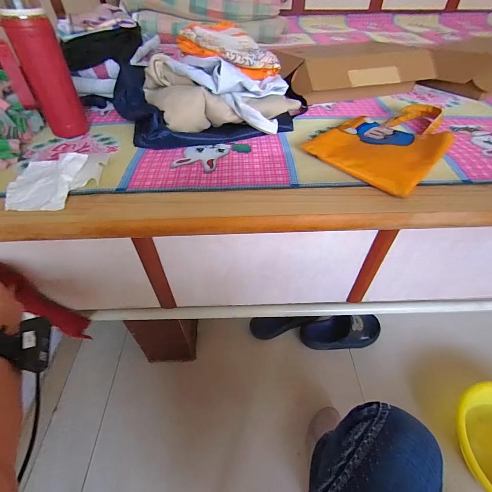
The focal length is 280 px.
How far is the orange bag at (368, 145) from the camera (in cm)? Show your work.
Endpoints: (301, 148), (442, 115)
Real size ≈ 29.7 cm
Size in the image = √((442 − 301)² + (148 − 115)²) = 145 px
Distance = focal length × real size ÷ size in the image = 280 × 29.7 ÷ 145 = 57.4 cm
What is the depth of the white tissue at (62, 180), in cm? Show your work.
Endpoints: (5, 209), (107, 155)
Real size ≈ 19.6 cm
Size in the image = √((107 − 5)² + (209 − 155)²) = 115 px
Distance = focal length × real size ÷ size in the image = 280 × 19.6 ÷ 115 = 47.7 cm
